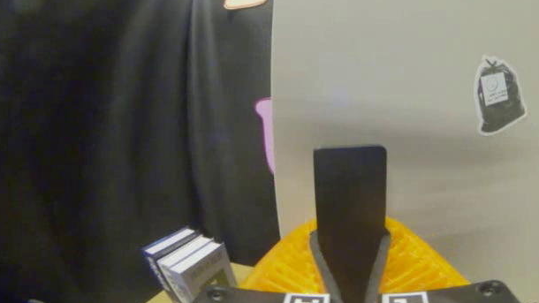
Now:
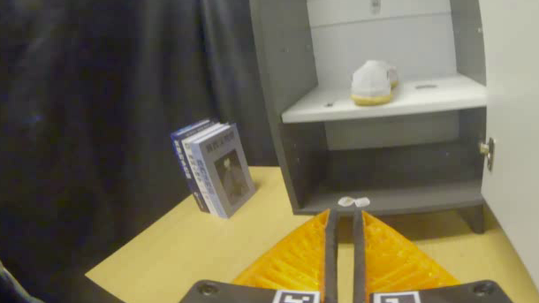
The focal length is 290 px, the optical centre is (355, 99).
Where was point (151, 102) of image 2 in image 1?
[119, 185]
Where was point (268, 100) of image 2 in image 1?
hidden
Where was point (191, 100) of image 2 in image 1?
[166, 190]
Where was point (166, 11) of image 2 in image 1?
[145, 70]
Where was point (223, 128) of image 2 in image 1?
[210, 247]
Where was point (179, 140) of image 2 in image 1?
[155, 259]
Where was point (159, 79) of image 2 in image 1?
[129, 157]
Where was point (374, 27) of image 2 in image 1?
hidden
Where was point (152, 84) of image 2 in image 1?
[121, 163]
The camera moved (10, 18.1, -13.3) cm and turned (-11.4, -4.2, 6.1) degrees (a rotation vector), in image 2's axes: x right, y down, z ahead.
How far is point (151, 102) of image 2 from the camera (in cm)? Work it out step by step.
Same point in image 1: (119, 185)
Lens distortion: too large to triangulate
Depth by eye ≈ 71.8 cm
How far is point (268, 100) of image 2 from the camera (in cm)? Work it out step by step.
Same point in image 1: hidden, so can't triangulate
Depth by eye ≈ 41.7 cm
